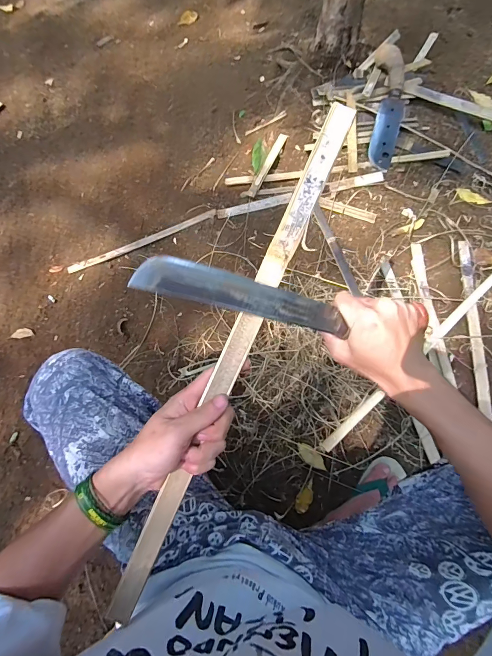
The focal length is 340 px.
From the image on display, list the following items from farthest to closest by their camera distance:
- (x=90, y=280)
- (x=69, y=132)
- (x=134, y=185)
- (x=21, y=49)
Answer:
(x=21, y=49) → (x=69, y=132) → (x=134, y=185) → (x=90, y=280)

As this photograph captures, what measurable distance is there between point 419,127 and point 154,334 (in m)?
1.009

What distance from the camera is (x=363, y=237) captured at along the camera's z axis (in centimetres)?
97.7

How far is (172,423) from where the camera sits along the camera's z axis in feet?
1.124

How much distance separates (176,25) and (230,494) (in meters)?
1.853

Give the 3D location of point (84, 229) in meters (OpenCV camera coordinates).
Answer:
(-0.517, -0.317, 1.103)

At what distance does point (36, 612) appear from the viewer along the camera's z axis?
315 millimetres

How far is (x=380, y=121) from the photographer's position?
3.360 feet

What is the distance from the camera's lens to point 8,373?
36.31 inches

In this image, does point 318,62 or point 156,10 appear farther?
point 156,10

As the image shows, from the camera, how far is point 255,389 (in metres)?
0.844

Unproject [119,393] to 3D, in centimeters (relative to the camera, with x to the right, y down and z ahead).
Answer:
(-18.7, 9.6, 50.8)

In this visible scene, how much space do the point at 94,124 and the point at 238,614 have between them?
1.522 m

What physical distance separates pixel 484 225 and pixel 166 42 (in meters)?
1.435

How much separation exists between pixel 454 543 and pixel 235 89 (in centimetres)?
140.9

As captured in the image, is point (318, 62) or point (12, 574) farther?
point (318, 62)

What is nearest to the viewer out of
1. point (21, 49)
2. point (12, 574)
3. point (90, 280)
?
point (12, 574)

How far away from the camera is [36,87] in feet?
4.661

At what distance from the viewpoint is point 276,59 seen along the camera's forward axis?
1.227 m

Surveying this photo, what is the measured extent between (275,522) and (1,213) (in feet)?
4.118

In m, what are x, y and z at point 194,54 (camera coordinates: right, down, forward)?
(-0.208, -1.101, 1.381)

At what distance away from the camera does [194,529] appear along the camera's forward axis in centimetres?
51.2

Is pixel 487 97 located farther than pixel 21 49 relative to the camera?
No
